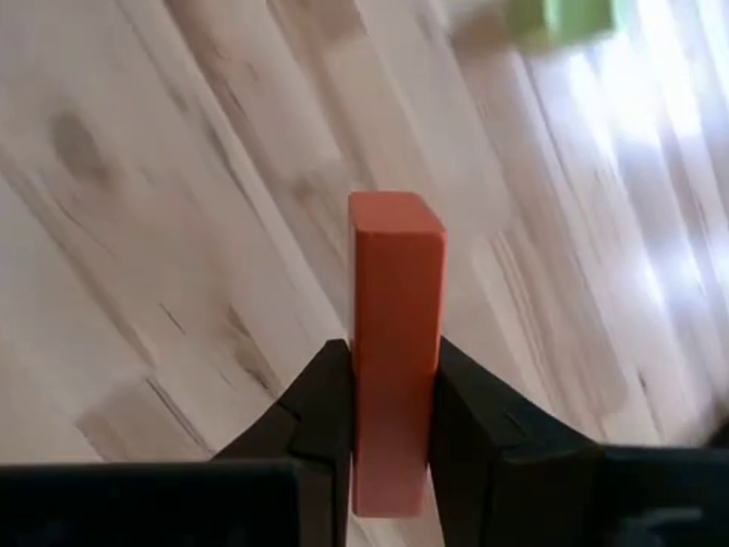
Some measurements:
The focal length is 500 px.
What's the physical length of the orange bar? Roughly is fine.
Best guess, 6 cm.
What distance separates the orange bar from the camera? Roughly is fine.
8 cm, roughly.
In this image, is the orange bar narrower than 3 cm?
yep
